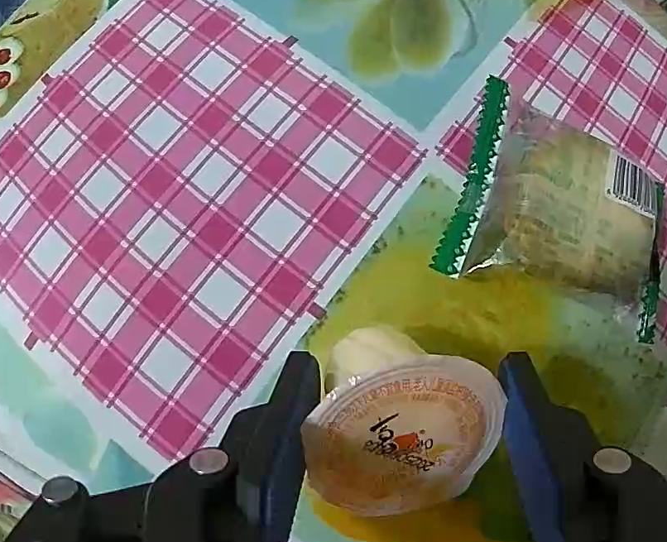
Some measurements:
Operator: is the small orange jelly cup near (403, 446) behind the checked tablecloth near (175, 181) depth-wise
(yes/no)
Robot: no
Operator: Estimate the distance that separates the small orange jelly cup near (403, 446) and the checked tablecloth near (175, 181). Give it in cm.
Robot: 10.1 centimeters
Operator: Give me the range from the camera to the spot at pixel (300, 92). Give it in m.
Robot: 0.157 meters
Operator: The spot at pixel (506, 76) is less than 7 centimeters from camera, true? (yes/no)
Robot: no
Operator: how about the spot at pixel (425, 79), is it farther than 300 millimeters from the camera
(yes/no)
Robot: no
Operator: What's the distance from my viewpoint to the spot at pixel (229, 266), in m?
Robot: 0.146 meters
